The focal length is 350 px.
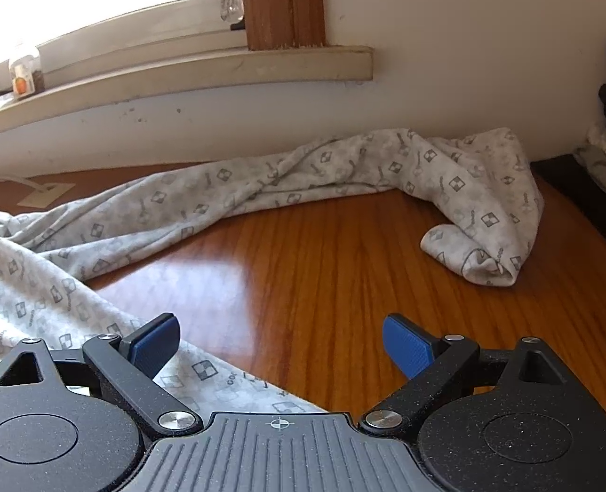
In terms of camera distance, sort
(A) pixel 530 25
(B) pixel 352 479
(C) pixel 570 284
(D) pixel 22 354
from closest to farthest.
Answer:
(B) pixel 352 479 < (D) pixel 22 354 < (C) pixel 570 284 < (A) pixel 530 25

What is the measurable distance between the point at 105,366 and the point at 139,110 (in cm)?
32.7

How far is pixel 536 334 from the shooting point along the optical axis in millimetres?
156

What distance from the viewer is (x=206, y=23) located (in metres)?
0.340

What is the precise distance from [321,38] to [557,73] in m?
0.250

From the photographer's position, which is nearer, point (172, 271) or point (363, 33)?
point (172, 271)

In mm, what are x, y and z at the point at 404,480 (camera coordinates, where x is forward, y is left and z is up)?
(46, -17, -37)

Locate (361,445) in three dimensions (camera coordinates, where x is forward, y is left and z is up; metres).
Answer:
(0.055, -0.011, -0.035)

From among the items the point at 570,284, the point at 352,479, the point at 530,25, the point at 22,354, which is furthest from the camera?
the point at 530,25

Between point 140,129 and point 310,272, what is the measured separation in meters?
0.258

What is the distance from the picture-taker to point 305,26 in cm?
26.2

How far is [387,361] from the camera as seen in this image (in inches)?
6.12

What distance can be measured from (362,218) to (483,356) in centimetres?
17.8

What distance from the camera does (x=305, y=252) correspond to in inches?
8.84

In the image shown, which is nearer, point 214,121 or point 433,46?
point 433,46

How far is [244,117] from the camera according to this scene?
0.316 metres

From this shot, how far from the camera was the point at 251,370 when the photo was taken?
0.154 meters

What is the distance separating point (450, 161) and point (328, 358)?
166 millimetres

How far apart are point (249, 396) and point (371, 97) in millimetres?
268

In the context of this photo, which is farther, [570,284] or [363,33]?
[363,33]

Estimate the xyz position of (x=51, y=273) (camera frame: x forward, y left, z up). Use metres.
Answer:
(0.169, 0.148, -0.017)

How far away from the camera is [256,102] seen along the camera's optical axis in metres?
0.306

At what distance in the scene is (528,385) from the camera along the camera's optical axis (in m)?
0.066
